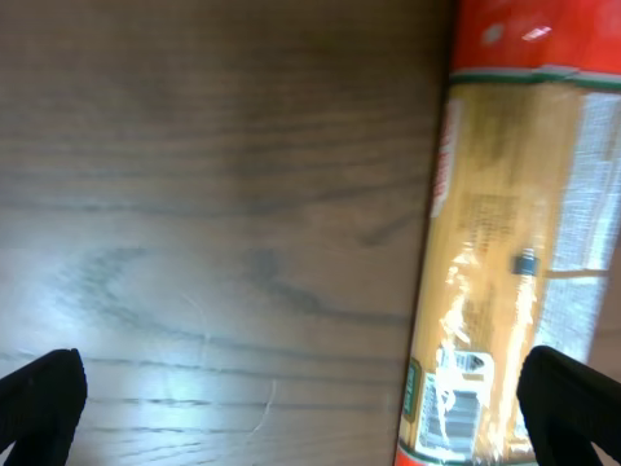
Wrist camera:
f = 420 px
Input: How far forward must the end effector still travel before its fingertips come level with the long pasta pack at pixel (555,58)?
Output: about 10 cm
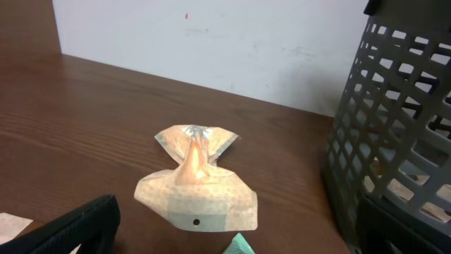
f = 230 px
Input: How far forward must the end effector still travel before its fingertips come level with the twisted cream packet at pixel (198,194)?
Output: about 13 cm
